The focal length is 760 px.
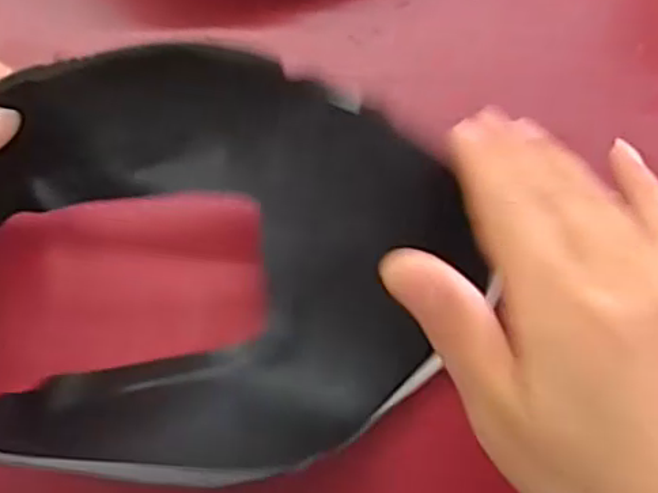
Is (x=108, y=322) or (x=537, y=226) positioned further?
(x=108, y=322)

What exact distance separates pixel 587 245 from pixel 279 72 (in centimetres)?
11.5

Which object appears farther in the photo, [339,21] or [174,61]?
[339,21]

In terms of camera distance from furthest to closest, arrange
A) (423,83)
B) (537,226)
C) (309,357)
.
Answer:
(423,83) > (309,357) > (537,226)

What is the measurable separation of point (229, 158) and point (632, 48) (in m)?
0.187

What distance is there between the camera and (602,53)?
33.2cm

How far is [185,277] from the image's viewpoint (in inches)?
11.60

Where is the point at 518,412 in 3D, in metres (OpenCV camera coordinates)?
(0.052, 0.046, 0.214)

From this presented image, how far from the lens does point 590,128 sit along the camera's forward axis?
322mm

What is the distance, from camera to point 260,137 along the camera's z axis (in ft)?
0.873

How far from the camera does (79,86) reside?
244mm

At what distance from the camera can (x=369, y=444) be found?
0.287 metres

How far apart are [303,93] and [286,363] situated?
0.315 feet

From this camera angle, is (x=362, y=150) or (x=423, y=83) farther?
(x=423, y=83)

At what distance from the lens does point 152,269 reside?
0.962 ft

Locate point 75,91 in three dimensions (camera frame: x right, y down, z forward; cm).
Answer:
(-8.4, -5.2, 24.5)

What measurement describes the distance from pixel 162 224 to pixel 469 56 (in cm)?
14.8

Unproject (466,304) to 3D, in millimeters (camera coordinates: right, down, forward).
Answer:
(39, 16, 216)

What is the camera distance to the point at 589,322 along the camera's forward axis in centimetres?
20.9

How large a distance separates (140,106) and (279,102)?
48 mm

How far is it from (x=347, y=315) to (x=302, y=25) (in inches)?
5.11

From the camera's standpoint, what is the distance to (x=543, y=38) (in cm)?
33.2

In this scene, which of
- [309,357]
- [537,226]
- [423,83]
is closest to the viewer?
[537,226]
